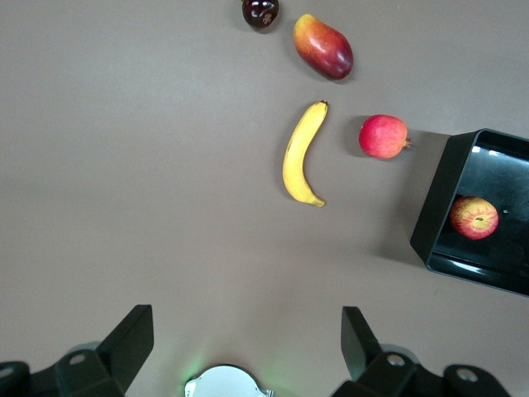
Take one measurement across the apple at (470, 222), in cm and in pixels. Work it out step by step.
Physical span ≈ 7.2 cm
Endpoints: (464, 236), (483, 198)
Span in pixels = √((483 - 464)² + (236 - 198)²) = 42 px
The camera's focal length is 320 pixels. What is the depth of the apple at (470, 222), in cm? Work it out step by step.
Depth = focal length × physical span / span in pixels = 320 × 7.2 / 42 = 54.9 cm
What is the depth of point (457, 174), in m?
0.511
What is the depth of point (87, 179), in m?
0.643
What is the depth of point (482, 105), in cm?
56.8
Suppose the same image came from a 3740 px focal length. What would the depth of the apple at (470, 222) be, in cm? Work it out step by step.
Depth = focal length × physical span / span in pixels = 3740 × 7.2 / 42 = 641.1 cm
